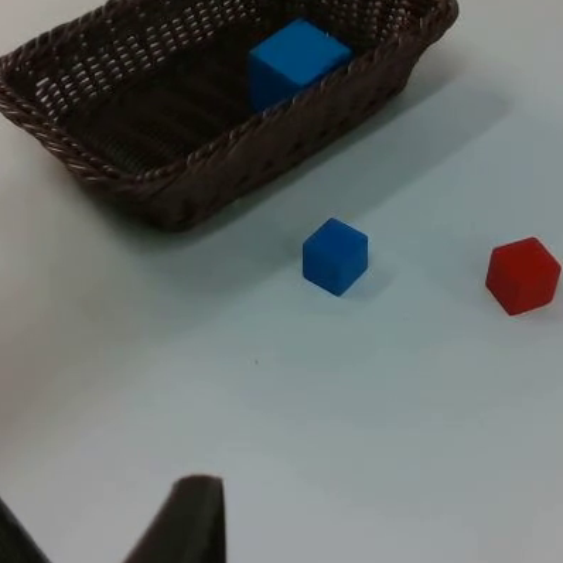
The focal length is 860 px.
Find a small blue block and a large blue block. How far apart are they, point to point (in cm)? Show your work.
Small blue block: at (337, 253), depth ≈ 50.1 cm
Large blue block: at (296, 62), depth ≈ 56.3 cm
Difference in the image plane ≈ 13.0 cm
Depth difference = 56.3 - 50.1 = 6.2 cm
Distance = √(difference in the image plane² + depth difference²) = √(13.0² + 6.2²) = 14.4 cm
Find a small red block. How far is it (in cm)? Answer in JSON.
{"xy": [525, 273], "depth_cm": 48.3}
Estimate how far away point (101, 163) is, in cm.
49.6
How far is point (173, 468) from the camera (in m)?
0.443
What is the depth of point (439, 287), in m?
0.517
